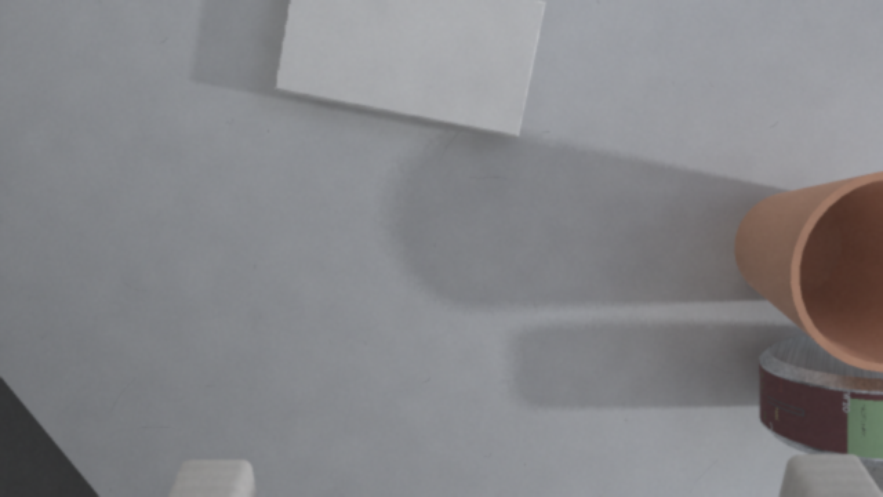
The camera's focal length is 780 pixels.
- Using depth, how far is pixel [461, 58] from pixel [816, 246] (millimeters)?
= 187
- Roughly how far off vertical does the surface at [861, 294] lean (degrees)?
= 7
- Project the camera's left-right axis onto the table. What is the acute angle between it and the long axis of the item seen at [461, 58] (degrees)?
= 11
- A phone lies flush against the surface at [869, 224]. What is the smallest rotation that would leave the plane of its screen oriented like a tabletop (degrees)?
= 83
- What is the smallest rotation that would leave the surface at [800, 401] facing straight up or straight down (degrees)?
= 61
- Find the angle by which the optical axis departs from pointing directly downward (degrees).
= 6
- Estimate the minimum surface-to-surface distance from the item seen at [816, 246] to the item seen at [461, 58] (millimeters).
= 110
